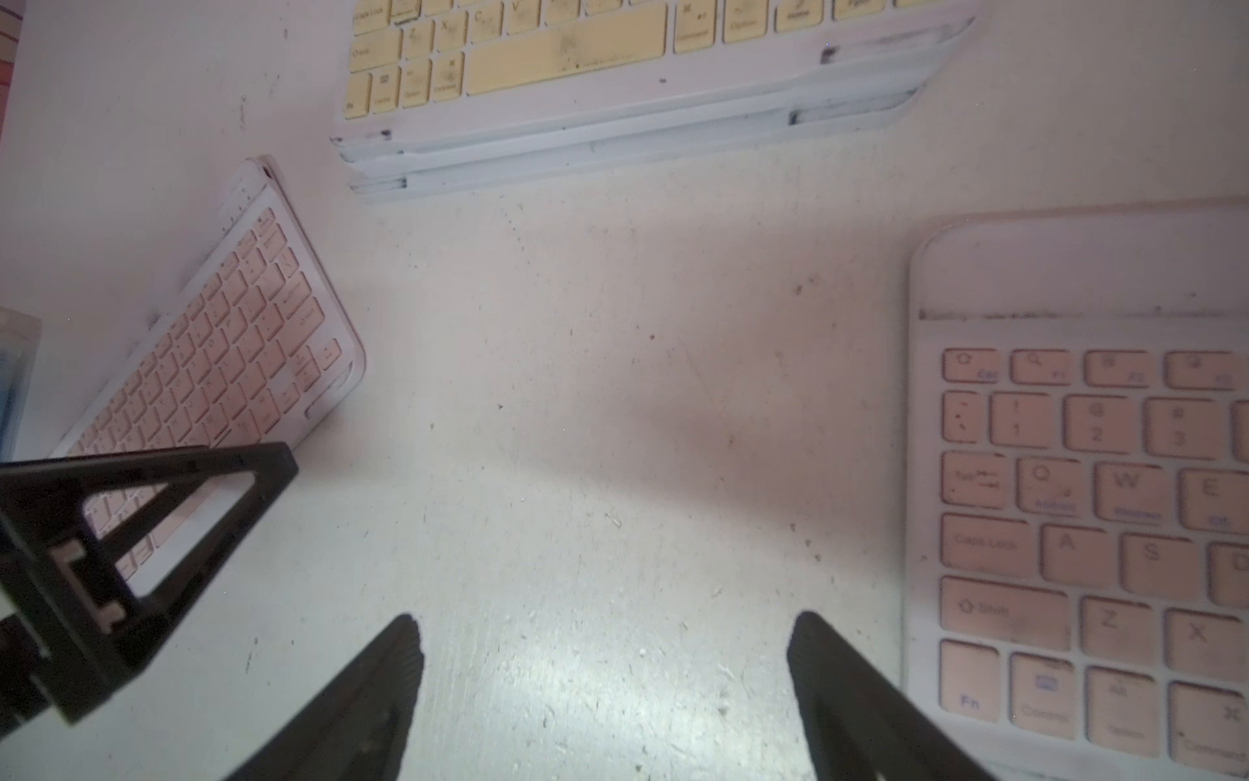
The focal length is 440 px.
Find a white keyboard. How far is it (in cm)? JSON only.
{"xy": [483, 90], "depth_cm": 17.3}
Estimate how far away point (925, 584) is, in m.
0.137
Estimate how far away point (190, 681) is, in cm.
23.4
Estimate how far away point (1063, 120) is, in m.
0.137
